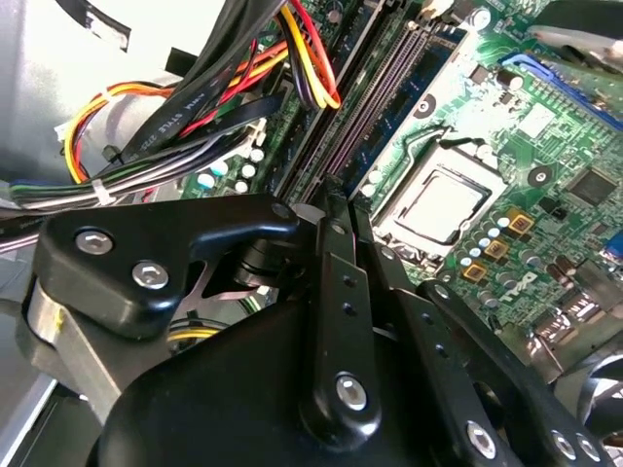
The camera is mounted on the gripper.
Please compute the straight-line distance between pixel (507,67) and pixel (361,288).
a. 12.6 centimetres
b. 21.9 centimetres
a
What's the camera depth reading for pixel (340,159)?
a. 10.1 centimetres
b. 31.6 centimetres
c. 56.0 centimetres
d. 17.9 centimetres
d
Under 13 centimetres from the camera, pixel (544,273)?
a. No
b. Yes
a
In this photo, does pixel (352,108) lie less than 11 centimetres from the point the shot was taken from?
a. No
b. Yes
a
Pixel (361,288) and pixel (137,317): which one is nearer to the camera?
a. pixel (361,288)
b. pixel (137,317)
b
